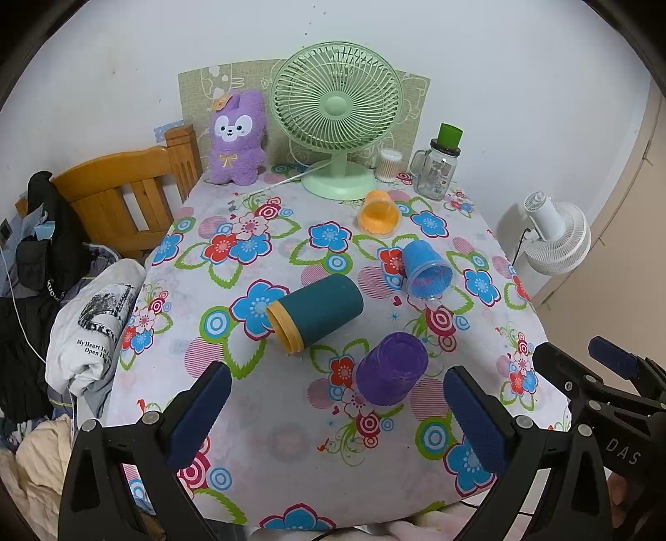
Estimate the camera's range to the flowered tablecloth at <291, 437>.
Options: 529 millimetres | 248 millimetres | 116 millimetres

248 millimetres

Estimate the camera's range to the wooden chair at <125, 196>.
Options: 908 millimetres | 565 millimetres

565 millimetres

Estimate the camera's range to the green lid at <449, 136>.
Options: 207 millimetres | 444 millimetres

444 millimetres

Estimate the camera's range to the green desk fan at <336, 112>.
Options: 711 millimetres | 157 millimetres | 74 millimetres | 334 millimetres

334 millimetres

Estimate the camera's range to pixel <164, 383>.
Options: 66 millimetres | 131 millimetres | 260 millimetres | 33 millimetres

260 millimetres

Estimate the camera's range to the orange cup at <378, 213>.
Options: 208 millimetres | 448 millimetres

448 millimetres

